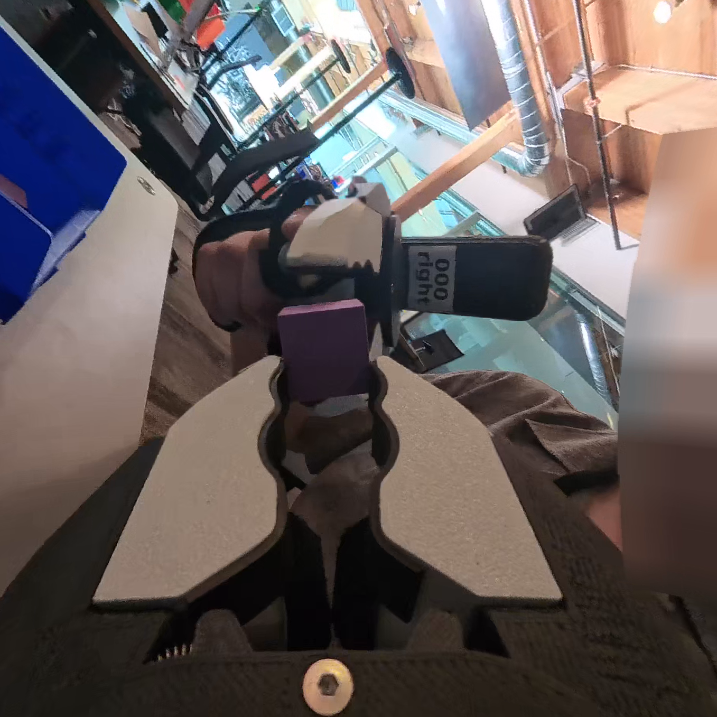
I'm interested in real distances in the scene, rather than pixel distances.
1. Work out how far the point at x=568, y=49 is from the point at x=513, y=425. Tell me briefly.
Somewhere around 470.9 cm.
2. Judging from the image, how far is the point at x=709, y=673 from the point at x=68, y=165? Tell me briefly.
About 61.2 cm apart.
3. Checking: how far is the point at x=513, y=425 from my camera right now? Tell me briefly.
39.2 cm, roughly.
